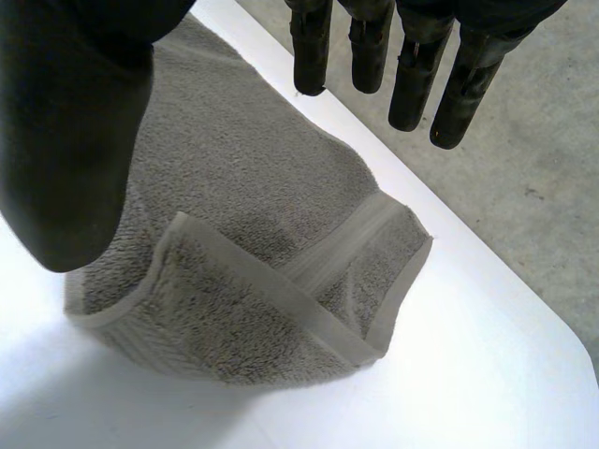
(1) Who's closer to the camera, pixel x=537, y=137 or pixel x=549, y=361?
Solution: pixel x=549, y=361
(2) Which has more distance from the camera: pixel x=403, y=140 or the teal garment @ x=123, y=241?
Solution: No teal garment visible.
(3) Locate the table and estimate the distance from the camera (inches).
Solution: x=468, y=373, 14 inches
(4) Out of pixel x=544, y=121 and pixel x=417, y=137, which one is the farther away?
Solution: pixel x=417, y=137
